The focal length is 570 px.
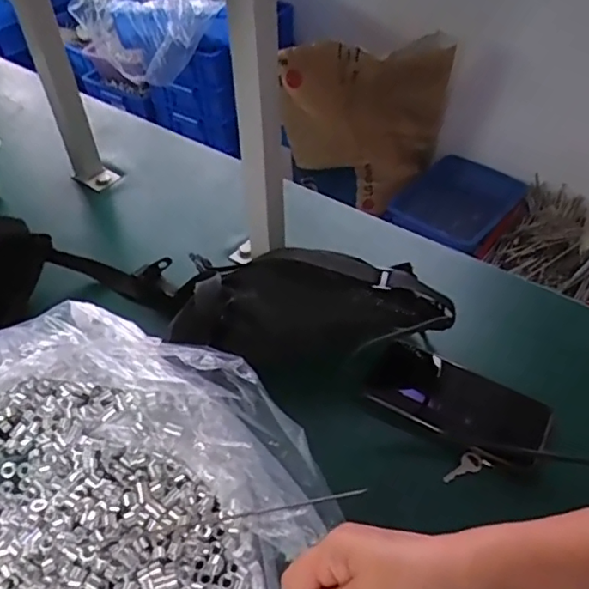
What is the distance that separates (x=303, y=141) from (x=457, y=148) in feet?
1.428

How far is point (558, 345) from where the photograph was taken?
1.962 feet

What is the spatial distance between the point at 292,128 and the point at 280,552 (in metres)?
1.279

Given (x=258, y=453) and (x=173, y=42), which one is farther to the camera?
(x=173, y=42)

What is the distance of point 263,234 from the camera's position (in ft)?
1.988

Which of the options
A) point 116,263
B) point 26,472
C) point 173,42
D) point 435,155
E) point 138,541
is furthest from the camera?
point 435,155

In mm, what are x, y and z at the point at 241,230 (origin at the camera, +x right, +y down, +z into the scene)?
(-64, -78, 687)

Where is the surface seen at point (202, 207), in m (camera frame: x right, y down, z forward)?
(-0.120, -0.113, 0.736)

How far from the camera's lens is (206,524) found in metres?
0.452

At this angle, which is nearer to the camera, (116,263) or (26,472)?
(26,472)

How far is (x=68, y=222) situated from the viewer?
0.755m

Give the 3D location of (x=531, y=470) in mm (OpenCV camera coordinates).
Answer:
(199, 149, 477)

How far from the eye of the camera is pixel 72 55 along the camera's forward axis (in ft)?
5.999

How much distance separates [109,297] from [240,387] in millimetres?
244

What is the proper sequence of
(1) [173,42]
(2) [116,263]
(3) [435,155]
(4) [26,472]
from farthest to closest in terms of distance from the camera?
(3) [435,155], (1) [173,42], (2) [116,263], (4) [26,472]

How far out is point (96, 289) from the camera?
645 mm

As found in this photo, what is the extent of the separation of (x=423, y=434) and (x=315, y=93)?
1097 mm

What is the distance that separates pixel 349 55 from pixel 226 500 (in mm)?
1066

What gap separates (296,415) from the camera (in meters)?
0.486

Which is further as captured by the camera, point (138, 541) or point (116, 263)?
point (116, 263)

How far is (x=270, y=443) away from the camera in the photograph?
495 mm

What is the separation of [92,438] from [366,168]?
3.987 ft

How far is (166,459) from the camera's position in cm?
47.2
